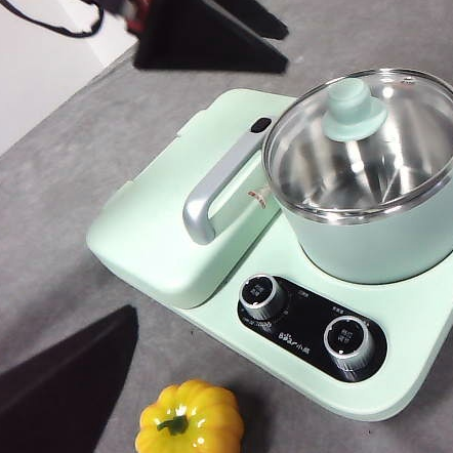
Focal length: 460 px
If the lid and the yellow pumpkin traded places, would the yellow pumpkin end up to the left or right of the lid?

right

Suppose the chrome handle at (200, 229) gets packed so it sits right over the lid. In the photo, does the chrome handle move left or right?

right

